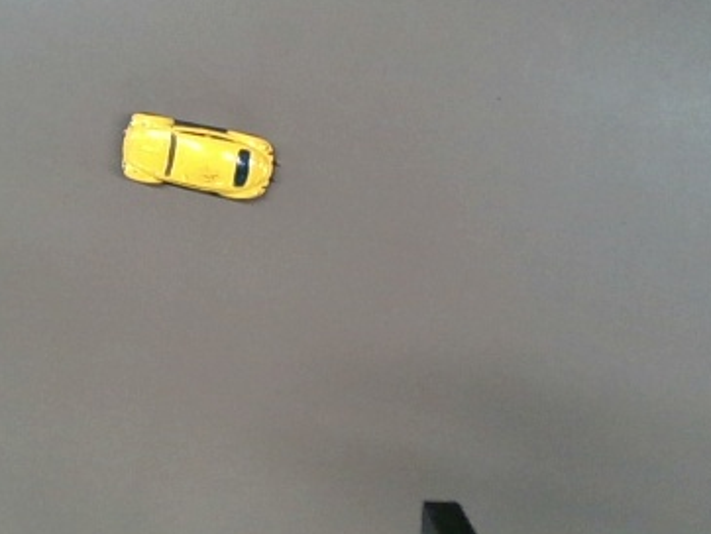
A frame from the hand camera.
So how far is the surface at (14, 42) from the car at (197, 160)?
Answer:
0.160 m
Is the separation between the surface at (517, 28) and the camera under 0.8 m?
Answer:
yes
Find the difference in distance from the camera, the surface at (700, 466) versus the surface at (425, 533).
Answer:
0.470 m
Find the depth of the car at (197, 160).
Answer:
0.511 m
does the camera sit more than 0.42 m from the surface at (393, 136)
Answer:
yes
